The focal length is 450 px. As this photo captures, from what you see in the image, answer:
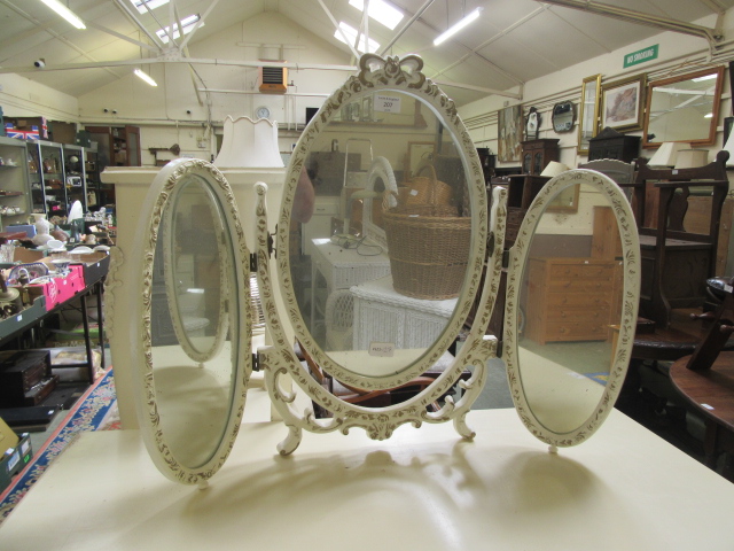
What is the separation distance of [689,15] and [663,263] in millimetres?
2366

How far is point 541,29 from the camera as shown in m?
4.38

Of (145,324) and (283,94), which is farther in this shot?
(283,94)

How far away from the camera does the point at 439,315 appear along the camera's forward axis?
2.91 ft

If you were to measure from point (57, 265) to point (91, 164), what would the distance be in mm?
6000

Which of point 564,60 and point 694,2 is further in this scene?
point 564,60

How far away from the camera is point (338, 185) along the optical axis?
0.80 m

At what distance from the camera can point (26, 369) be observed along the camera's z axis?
2408 millimetres

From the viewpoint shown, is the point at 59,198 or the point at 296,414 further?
the point at 59,198

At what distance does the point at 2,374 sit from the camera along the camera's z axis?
2385mm

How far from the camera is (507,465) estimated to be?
907 millimetres

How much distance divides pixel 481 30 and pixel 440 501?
5307 millimetres

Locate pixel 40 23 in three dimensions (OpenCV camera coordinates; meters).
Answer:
(-3.42, -2.64, 4.74)

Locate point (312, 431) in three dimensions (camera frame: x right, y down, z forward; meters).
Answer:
(-0.10, 0.30, 0.87)

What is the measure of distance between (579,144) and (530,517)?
4507 mm

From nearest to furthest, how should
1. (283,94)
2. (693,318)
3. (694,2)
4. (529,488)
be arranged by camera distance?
(529,488), (693,318), (694,2), (283,94)

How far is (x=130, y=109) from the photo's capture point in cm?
834

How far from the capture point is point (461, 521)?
75cm

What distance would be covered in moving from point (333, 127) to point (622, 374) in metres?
0.71

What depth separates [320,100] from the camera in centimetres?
873

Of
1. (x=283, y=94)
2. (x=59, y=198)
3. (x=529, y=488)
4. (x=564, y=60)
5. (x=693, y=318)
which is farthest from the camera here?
(x=283, y=94)

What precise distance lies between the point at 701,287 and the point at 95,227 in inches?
204

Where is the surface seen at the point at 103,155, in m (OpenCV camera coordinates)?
(-4.74, -2.16, 8.16)
